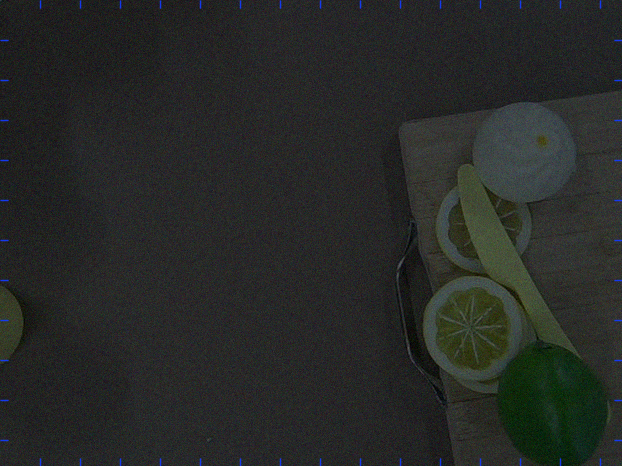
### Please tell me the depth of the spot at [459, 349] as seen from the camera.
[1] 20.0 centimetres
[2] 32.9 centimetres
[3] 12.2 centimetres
2

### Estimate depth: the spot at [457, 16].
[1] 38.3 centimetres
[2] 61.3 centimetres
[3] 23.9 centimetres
1

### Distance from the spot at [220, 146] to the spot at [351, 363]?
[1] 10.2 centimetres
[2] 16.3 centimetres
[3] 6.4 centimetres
2

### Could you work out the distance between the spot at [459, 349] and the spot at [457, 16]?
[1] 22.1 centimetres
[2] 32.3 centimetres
1

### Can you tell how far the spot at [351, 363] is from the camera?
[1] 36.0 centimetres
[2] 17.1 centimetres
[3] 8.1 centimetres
1

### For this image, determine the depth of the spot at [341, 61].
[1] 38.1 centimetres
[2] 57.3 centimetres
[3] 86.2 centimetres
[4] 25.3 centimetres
1

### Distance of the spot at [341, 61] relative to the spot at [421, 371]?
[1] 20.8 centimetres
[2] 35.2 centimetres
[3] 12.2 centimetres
1

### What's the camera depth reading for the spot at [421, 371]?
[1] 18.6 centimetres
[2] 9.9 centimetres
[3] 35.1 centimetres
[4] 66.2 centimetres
3

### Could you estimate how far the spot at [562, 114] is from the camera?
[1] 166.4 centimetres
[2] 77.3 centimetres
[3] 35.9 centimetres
3

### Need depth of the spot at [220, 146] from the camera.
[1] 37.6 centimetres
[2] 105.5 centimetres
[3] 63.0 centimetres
1

